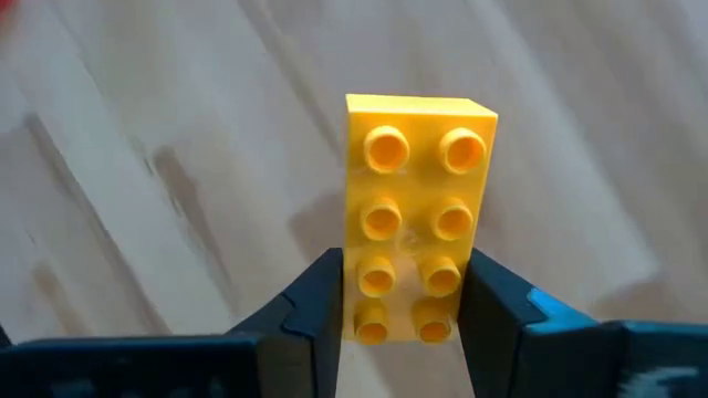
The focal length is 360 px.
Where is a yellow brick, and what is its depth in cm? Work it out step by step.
Position in the image: (420, 210)
Opposite edges: (346, 219), (476, 221)
Apparent size = √((476 − 346)² + (221 − 219)²) = 130 px
Physical size ≈ 2.9 cm
Distance = focal length × physical size ÷ apparent size = 360 × 2.9 ÷ 130 = 8.0 cm
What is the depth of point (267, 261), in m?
0.178
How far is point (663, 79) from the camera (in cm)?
14.4
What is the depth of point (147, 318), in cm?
19.2
